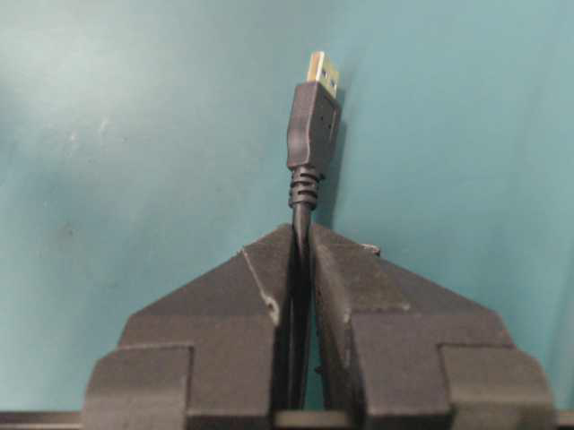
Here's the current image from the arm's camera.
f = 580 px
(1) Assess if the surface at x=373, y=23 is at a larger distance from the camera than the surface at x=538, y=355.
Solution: Yes.
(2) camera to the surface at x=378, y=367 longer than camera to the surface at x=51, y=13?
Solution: No.
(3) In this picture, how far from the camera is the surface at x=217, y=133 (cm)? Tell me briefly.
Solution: 18 centimeters or so.
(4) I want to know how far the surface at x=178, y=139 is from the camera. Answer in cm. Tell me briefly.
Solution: About 18 centimeters.
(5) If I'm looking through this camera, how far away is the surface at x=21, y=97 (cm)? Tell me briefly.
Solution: That's 18 centimeters.
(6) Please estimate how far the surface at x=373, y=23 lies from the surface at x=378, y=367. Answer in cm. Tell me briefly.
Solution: Around 16 centimeters, point to point.
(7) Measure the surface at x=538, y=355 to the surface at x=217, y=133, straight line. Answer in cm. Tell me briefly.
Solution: Close to 11 centimeters.
